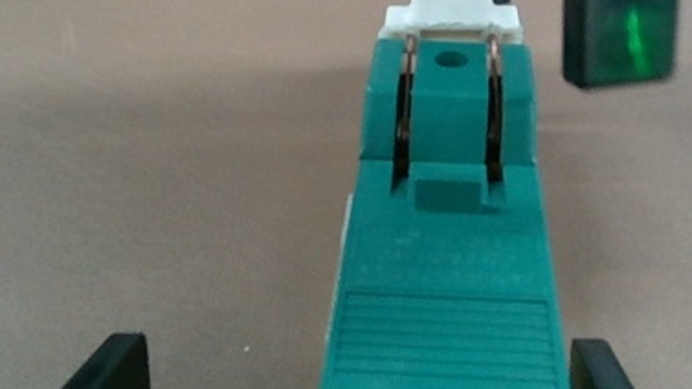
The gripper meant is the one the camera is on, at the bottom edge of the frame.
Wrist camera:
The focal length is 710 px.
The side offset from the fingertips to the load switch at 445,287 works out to 1.8 centimetres to the right.
